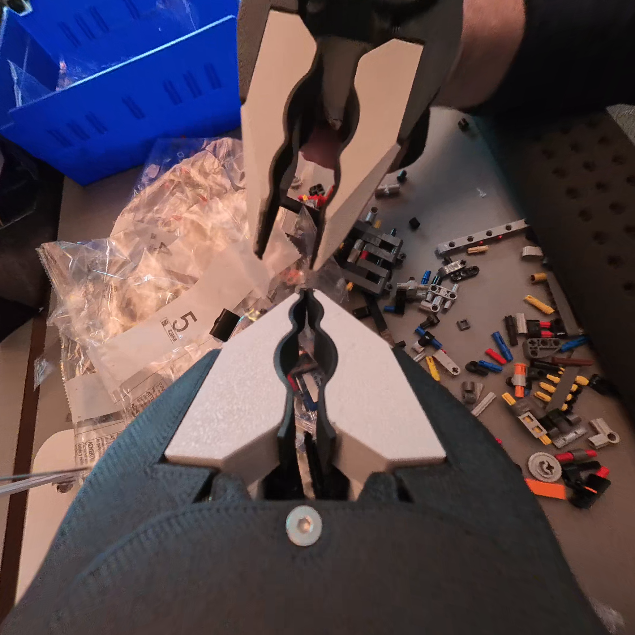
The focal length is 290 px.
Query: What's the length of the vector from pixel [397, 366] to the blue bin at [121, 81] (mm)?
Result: 382 millimetres
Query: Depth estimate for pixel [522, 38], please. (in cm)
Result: 22.3 centimetres
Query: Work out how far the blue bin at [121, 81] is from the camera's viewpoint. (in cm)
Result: 28.4 centimetres
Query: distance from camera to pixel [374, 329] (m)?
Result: 0.257 metres
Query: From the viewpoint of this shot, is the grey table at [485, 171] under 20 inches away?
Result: Yes
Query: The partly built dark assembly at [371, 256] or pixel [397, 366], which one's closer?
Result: Pixel [397, 366]
